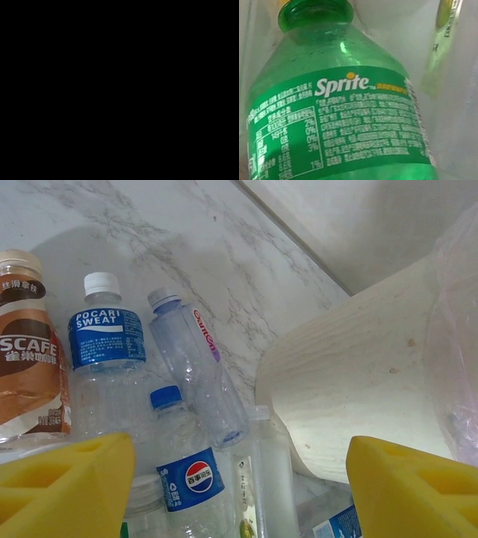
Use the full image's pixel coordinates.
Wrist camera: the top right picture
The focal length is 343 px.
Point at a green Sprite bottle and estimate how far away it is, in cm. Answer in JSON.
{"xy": [343, 147], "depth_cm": 8.8}
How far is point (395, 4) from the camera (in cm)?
17.3
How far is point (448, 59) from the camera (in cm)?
13.0
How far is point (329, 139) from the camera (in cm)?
8.9
